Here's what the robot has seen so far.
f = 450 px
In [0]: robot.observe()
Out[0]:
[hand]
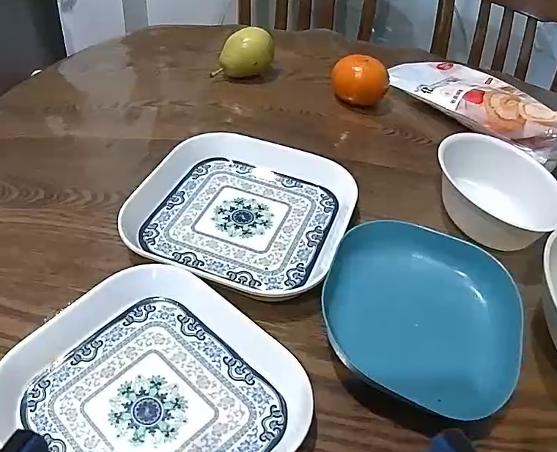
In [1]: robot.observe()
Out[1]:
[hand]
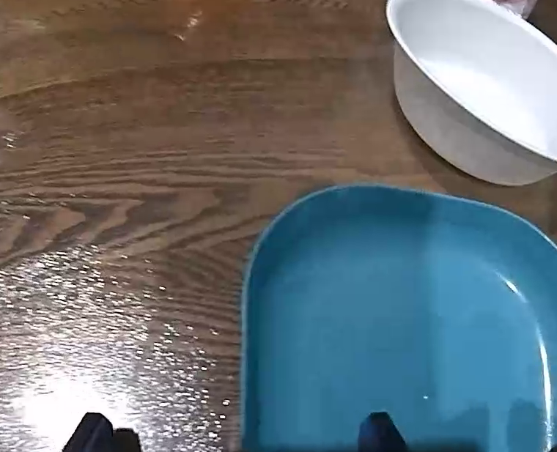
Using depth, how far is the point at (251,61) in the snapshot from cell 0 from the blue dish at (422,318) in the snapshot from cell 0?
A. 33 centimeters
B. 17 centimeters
A
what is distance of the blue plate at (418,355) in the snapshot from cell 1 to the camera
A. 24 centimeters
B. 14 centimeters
B
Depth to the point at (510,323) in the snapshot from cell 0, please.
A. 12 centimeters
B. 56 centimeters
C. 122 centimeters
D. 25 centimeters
D
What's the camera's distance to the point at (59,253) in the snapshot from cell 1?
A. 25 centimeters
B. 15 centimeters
B
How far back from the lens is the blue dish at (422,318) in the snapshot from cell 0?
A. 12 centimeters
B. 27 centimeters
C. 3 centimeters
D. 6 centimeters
B
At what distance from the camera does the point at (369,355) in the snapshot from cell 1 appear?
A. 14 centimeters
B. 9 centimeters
A
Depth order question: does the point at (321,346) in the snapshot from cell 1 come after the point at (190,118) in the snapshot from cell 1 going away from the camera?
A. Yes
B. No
B
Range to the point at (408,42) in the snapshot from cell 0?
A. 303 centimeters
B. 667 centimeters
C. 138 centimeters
C
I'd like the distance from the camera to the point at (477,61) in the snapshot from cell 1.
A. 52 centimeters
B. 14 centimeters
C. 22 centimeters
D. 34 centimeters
C
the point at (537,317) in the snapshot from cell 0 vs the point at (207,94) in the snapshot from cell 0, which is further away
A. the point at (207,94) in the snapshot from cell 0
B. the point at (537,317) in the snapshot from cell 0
A
